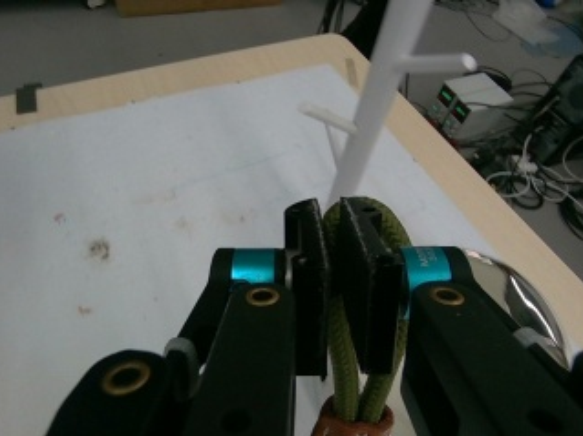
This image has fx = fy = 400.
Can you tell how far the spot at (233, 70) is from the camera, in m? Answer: 0.538 m
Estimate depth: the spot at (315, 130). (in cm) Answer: 46.2 cm
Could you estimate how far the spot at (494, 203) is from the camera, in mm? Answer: 437 mm
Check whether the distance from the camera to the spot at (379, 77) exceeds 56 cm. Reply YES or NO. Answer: NO
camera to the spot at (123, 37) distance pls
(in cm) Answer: 161.1 cm
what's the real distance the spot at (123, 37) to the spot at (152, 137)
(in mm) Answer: 1457 mm
